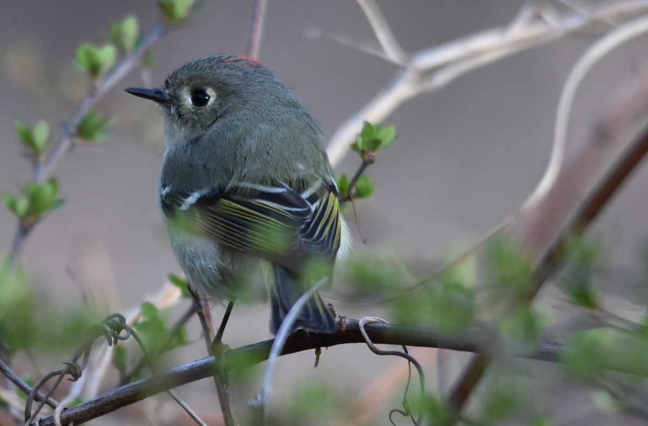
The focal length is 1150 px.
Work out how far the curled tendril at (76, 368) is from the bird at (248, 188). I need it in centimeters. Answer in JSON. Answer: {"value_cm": 8.8}
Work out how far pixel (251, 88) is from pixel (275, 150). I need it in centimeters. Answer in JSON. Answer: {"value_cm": 4.5}
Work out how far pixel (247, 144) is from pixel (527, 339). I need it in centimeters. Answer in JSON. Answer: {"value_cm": 13.8}
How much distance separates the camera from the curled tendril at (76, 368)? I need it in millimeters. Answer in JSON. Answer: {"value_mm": 236}
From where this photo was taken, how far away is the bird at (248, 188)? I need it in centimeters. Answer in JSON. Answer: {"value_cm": 30.9}
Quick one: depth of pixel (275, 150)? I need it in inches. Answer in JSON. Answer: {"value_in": 12.7}
